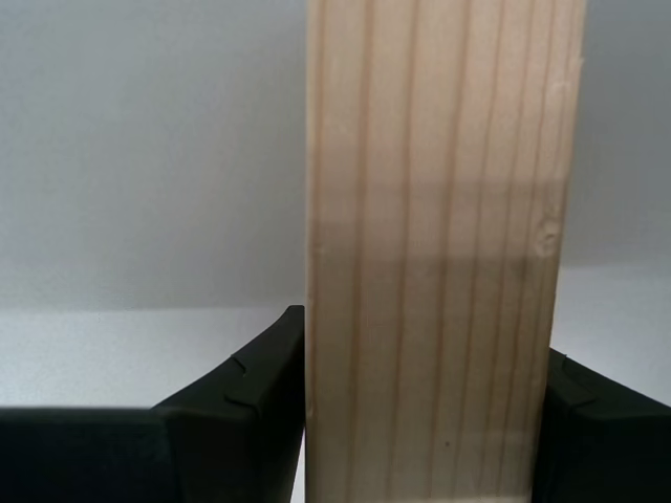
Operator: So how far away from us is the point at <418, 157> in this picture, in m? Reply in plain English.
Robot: The point at <418, 157> appears at a camera distance of 0.061 meters.
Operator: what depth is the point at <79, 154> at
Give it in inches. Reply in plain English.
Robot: The camera is separated from the point at <79, 154> by 4.6 inches.
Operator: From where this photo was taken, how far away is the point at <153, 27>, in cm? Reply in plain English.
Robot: The point at <153, 27> sits 11.3 centimeters from the camera.
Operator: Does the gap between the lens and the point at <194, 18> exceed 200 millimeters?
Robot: No.
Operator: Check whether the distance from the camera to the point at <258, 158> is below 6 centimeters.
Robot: No.
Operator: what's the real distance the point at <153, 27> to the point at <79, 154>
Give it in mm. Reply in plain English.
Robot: From the point at <153, 27> to the point at <79, 154> it is 42 millimeters.
